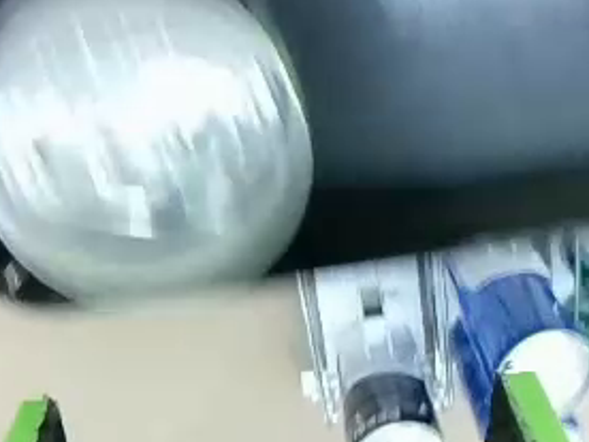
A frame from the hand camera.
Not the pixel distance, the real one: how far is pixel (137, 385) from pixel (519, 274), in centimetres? Around 26.9 centimetres.
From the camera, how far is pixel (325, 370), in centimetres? Estimated at 50.9 centimetres.
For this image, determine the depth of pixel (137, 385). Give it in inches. I'd say 20.4 inches.
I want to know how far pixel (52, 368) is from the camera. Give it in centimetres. It's roughly 51.1 centimetres from the lens.
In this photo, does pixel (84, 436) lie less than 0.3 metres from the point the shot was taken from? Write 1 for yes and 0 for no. 0
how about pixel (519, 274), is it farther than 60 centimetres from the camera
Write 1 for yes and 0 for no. 0
